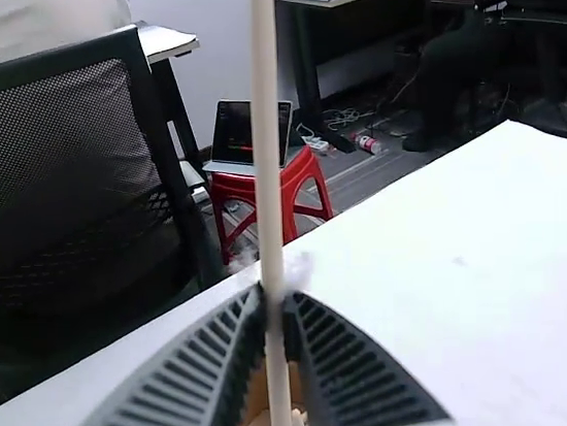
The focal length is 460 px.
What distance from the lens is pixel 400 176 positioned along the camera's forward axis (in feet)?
6.481

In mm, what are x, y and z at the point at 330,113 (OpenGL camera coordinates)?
(261, 550, -2572)

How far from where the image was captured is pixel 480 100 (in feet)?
6.660

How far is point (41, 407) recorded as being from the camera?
1.465ft

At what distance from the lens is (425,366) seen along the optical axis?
398mm

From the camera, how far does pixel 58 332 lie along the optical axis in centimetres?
78.7

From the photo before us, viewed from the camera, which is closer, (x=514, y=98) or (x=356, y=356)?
(x=356, y=356)

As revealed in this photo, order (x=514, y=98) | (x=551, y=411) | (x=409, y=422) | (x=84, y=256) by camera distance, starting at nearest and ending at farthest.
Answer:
(x=409, y=422) < (x=551, y=411) < (x=84, y=256) < (x=514, y=98)

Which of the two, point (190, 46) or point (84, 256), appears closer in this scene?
point (84, 256)

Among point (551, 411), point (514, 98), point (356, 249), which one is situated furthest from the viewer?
point (514, 98)

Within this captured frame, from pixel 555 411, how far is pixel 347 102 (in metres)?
2.426

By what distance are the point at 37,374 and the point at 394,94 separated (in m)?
2.208

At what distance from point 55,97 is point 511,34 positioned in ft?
5.097

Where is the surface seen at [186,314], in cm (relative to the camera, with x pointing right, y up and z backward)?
(-10.5, -10.9, -51.0)

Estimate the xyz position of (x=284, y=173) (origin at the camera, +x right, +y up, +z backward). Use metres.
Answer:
(0.002, 0.109, -1.294)

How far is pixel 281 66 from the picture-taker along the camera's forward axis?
7.445 ft

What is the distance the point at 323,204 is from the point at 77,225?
38.80 inches

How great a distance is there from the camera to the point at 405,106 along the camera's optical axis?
8.140 feet

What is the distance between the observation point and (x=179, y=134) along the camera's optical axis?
1.882m

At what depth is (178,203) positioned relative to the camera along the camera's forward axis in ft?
2.718

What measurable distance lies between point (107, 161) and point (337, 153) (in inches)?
64.93

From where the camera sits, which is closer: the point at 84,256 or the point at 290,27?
the point at 84,256

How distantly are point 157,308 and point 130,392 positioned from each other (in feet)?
2.649
